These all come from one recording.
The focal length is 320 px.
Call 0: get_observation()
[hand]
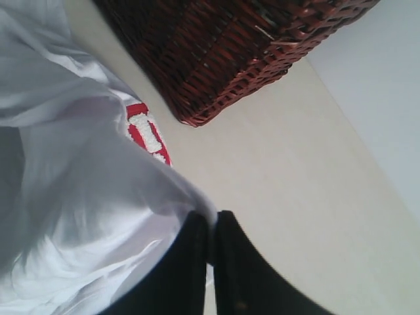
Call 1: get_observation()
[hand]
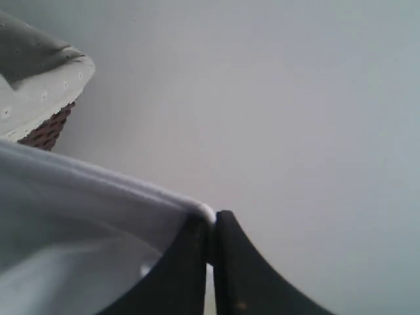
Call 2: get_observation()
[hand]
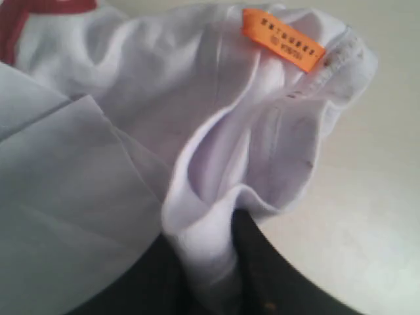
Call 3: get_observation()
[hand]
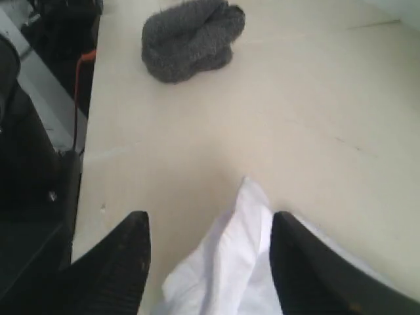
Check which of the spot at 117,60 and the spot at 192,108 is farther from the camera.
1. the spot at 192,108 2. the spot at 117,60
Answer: 2
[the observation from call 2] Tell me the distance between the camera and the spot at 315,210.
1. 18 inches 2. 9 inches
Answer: 2
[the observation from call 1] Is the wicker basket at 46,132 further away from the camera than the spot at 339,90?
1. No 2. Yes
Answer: 1
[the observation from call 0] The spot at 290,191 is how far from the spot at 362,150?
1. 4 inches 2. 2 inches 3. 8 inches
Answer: 3
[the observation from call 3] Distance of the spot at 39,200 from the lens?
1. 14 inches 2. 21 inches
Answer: 1
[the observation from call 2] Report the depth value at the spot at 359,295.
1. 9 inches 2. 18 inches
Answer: 1
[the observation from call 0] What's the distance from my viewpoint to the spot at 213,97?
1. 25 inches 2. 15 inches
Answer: 2
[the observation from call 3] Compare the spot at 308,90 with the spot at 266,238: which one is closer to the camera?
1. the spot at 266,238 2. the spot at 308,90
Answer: 1
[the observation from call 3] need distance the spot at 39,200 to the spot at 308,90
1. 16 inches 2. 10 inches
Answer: 1
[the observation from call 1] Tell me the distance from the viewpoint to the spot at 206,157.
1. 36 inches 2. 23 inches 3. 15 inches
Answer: 2
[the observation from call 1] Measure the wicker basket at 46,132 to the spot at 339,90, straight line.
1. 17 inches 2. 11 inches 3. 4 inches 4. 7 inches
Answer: 1
